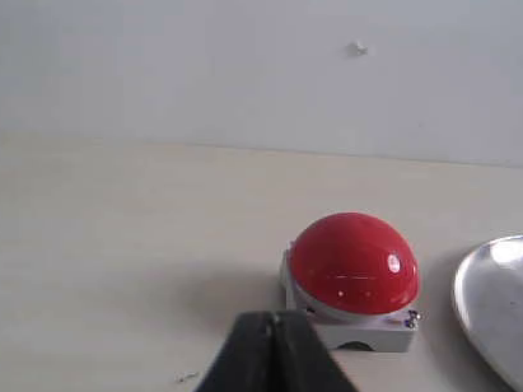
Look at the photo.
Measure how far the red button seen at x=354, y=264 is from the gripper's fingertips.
It's 27.8cm.

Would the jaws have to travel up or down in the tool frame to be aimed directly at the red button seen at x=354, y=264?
It's down in the gripper's frame.

